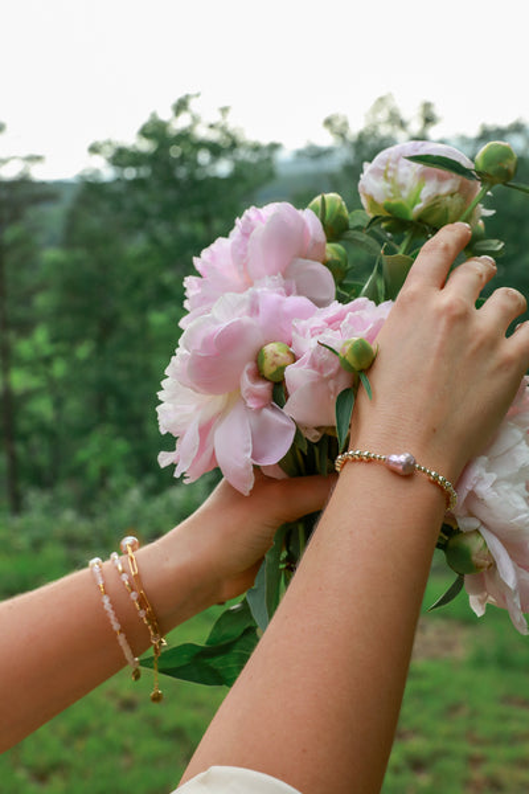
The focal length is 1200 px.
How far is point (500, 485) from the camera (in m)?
0.518
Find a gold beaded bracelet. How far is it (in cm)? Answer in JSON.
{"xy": [142, 606], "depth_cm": 62.2}
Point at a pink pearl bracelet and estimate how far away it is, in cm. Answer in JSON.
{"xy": [113, 617], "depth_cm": 62.0}
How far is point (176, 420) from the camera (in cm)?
58.0
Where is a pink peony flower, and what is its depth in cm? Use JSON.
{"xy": [229, 388], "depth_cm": 55.8}
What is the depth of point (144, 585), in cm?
62.6
